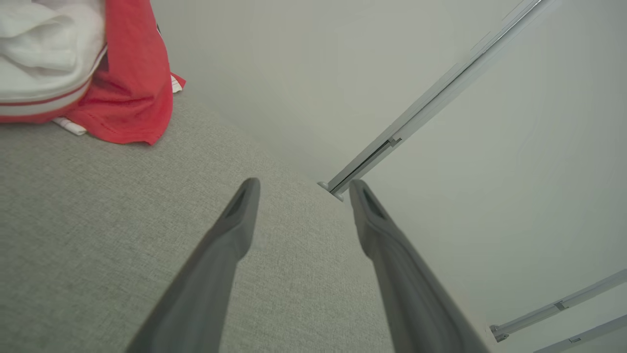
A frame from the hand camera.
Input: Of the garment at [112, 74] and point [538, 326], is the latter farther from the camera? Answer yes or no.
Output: yes
